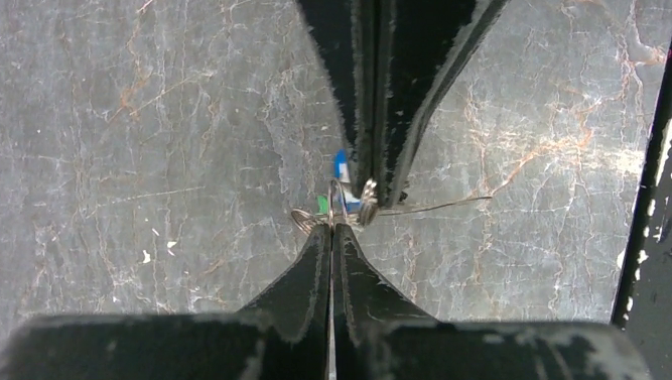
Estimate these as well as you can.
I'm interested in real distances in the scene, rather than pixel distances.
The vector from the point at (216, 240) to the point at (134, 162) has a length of 9.8 cm.
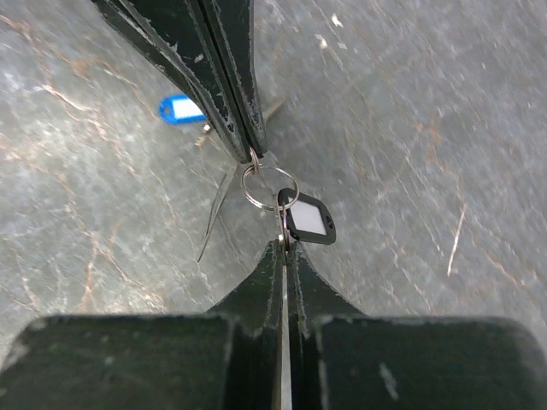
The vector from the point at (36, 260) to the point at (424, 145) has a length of 33.6 cm.
